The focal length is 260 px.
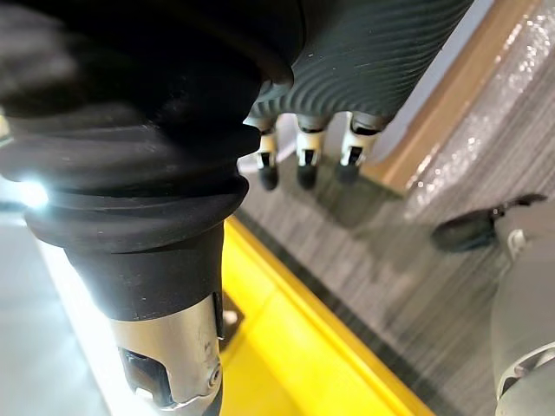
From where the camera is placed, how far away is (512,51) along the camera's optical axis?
470mm

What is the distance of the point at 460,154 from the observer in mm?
517

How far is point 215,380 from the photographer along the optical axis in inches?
3.75

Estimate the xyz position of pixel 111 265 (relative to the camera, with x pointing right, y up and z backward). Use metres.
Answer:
(-0.038, -0.011, -0.062)

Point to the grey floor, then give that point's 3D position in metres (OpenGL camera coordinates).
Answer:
(415,285), at (0.313, -0.146, -0.562)

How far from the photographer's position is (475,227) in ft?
1.628

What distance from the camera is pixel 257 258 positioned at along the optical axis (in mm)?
626

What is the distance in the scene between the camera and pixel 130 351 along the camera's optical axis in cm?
7.7

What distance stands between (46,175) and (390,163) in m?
0.564

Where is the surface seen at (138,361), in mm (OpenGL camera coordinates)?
(-39, -43, -78)

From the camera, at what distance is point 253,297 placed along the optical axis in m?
0.577

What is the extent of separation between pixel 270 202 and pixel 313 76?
0.689m

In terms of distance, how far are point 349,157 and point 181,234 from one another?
4.90 inches

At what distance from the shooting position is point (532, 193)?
0.458 meters

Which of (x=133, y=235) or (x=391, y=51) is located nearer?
(x=133, y=235)

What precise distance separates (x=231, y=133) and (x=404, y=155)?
57.1 centimetres

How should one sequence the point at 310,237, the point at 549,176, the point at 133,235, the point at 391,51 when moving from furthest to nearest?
the point at 310,237
the point at 549,176
the point at 391,51
the point at 133,235

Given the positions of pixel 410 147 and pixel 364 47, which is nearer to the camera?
pixel 364 47
